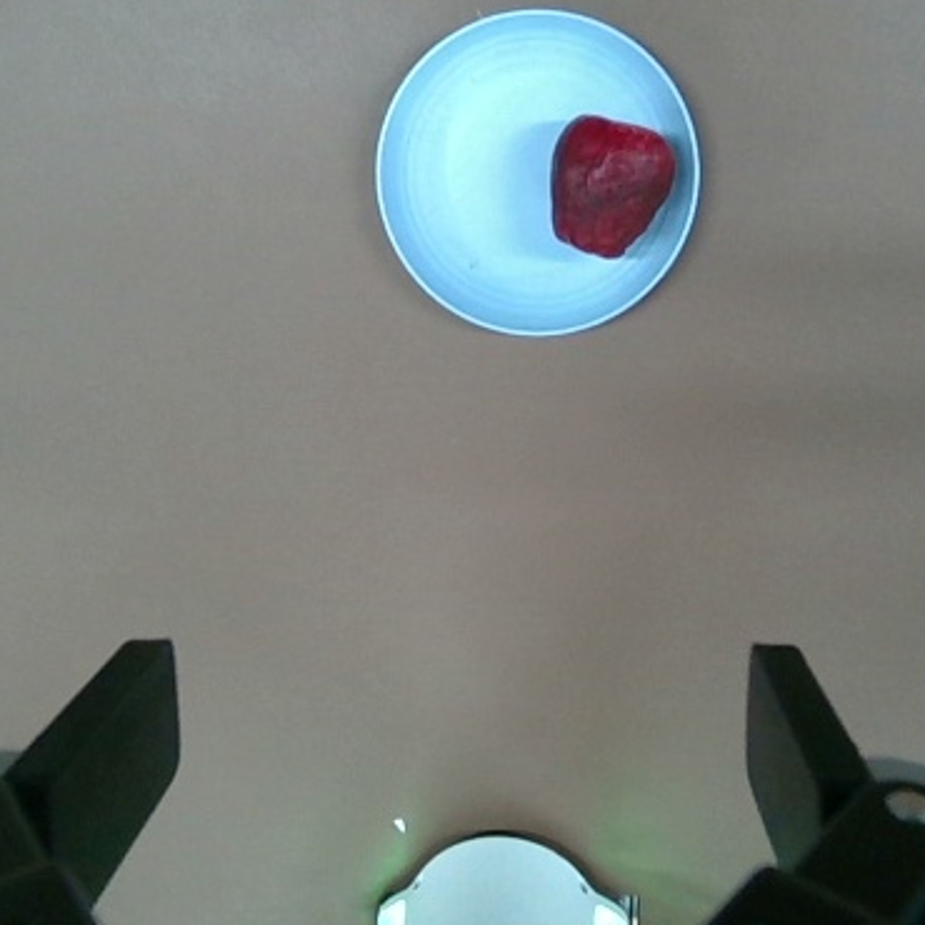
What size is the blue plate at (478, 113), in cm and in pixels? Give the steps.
True size ≈ 19.9 cm
Edges: (538, 11), (538, 333)
Size in the image = 333 − 11 = 322 px
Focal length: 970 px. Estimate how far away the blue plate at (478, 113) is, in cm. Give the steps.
Distance = focal length × true size / size in the image = 970 × 19.9 / 322 = 59.9 cm
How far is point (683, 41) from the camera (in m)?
0.600
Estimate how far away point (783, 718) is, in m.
0.126
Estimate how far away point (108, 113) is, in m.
0.627
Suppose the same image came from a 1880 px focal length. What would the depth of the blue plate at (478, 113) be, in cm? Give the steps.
Distance = focal length × true size / size in the image = 1880 × 19.9 / 322 = 116.2 cm
